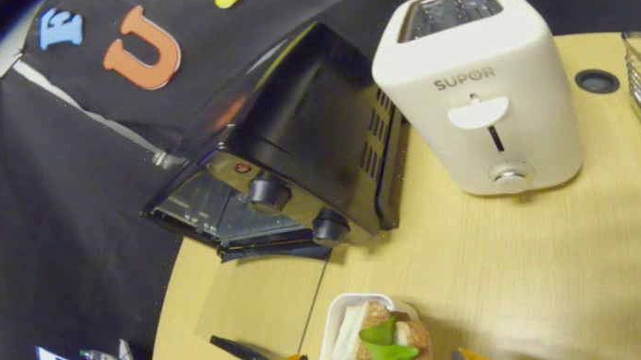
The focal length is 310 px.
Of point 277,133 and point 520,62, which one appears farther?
point 277,133

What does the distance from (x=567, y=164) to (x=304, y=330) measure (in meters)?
0.33

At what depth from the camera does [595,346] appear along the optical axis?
11.3 centimetres

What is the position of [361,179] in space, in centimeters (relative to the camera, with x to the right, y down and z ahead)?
(3.8, -0.1, 28.0)

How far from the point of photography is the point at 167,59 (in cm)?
70.5

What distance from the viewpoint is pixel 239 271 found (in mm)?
473

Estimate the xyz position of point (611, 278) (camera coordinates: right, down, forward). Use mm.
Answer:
(224, 72, 137)

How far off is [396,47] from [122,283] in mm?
1372

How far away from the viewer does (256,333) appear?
0.35 meters

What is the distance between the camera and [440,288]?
237 mm

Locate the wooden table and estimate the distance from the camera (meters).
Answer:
[605,252], 0.154 meters

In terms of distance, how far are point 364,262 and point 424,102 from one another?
20.8cm

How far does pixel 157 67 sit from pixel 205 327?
2.559ft

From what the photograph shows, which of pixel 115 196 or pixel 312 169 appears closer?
pixel 312 169

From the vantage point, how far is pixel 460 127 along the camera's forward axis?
17.5 centimetres

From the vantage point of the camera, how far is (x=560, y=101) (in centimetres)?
14.6

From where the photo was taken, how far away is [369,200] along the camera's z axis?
284 millimetres

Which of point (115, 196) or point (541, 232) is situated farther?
point (115, 196)
